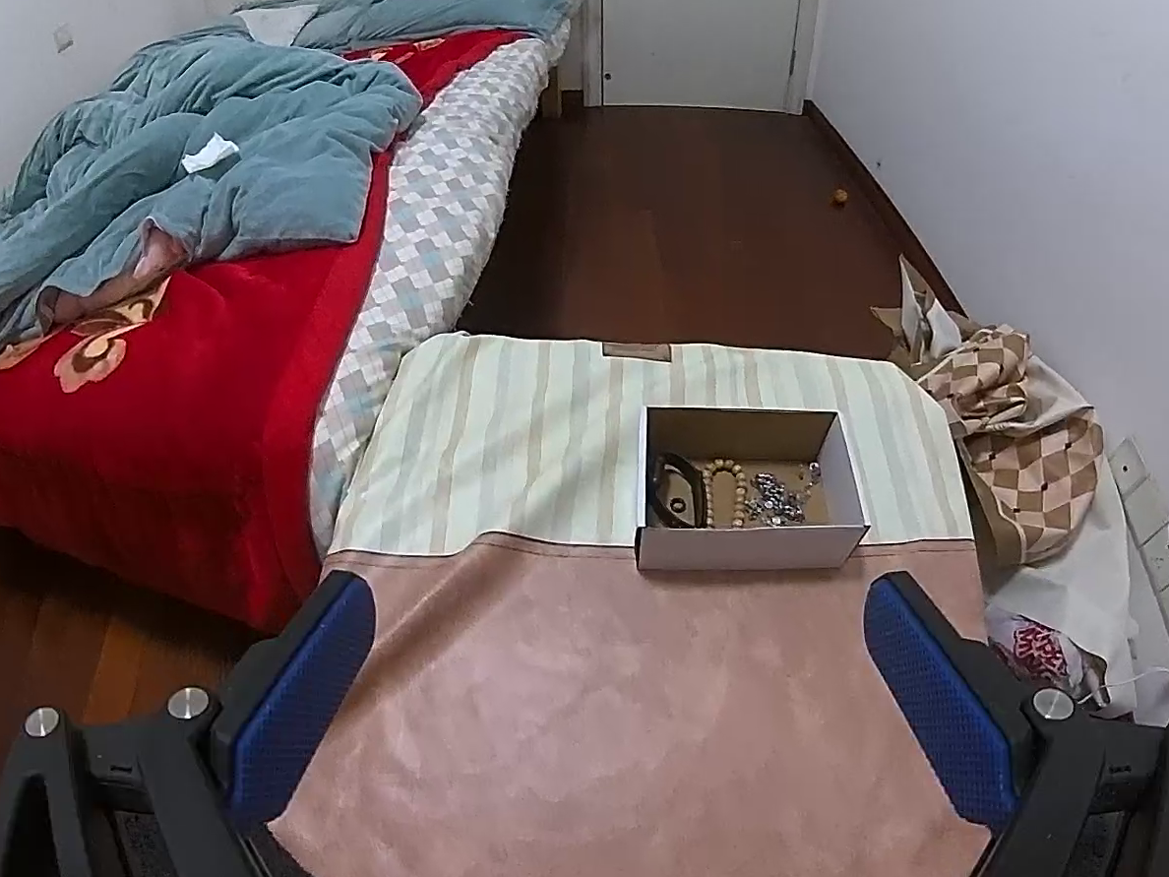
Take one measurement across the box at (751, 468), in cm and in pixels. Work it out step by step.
Physical size ≈ 13.9 cm
Edge pixels: (751, 409), (751, 570)
Size in pixels = 570 − 409 = 161 px
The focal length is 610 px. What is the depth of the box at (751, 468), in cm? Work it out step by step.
Depth = focal length × physical size / size in pixels = 610 × 13.9 / 161 = 52.7 cm
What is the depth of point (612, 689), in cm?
41.4
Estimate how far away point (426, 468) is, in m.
0.544
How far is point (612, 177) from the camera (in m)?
1.868
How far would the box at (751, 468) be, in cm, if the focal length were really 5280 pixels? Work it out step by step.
Depth = focal length × physical size / size in pixels = 5280 × 13.9 / 161 = 455.9 cm
